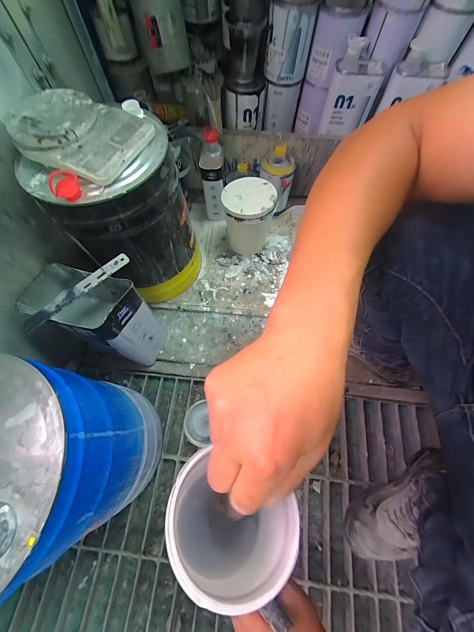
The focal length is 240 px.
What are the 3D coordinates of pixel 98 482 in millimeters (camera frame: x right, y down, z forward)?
(-184, 222, 325)

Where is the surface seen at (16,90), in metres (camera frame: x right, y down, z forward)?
(-0.357, -0.365, 0.393)

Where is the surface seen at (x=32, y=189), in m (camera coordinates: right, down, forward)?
(-0.317, -0.196, 0.377)

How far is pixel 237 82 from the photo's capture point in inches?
25.16

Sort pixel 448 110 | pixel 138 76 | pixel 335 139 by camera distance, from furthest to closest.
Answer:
pixel 335 139, pixel 138 76, pixel 448 110

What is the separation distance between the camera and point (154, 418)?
1.851 feet

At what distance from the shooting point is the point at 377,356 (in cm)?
50.1

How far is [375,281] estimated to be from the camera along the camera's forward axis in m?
0.309

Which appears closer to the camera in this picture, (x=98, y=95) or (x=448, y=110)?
(x=448, y=110)

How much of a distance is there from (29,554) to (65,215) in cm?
42.7

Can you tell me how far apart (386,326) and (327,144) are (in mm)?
593

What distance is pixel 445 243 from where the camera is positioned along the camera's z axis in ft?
0.805

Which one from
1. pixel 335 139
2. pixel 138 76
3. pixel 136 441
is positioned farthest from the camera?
pixel 335 139

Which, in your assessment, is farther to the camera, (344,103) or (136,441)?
(344,103)

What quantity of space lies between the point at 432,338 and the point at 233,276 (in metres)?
0.523

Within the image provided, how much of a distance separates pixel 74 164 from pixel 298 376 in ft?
1.460

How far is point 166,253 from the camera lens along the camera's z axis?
0.543 m

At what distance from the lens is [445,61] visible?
48.5 centimetres

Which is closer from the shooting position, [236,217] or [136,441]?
[136,441]

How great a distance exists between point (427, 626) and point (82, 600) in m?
0.627

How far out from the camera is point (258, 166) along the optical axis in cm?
80.1

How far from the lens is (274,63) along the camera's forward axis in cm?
59.4

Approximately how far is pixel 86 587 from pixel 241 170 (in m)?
1.089
